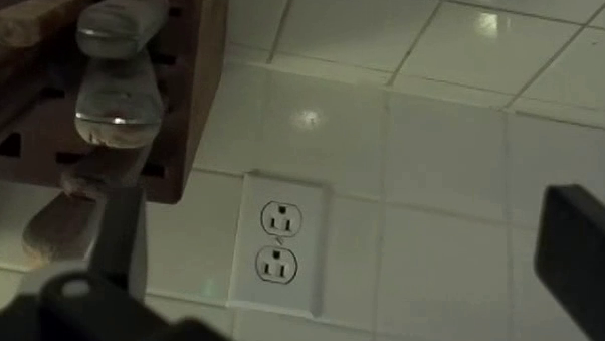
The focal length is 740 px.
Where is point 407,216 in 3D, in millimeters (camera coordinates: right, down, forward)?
(86, 38, 643)

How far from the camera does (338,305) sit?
599 mm

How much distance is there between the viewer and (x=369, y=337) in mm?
596

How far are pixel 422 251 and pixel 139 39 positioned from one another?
424mm

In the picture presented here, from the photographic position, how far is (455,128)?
2.261 feet

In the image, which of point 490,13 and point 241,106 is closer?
point 490,13

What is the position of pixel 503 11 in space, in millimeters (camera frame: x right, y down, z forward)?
(150, -121, 576)

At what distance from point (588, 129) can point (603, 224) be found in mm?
616

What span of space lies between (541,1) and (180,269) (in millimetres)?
338

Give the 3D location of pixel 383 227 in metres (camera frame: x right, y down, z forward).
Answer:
(0.065, 0.047, 0.634)

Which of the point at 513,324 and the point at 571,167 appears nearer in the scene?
the point at 513,324

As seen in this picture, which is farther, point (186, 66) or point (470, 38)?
point (470, 38)

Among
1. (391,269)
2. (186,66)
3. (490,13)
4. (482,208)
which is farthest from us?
(482,208)

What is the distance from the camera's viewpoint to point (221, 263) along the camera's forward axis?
58.9 cm

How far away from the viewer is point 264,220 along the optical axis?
1.996 feet

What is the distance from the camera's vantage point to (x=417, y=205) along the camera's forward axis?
0.650 m

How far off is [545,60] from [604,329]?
20.58 inches

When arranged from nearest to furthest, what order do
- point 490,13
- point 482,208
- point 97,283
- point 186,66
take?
point 97,283, point 186,66, point 490,13, point 482,208

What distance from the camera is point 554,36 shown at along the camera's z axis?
601mm

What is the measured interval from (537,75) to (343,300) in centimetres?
25.3

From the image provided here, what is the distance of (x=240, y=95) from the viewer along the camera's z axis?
0.651 meters

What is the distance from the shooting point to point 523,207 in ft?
2.211

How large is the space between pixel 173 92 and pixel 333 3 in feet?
0.840
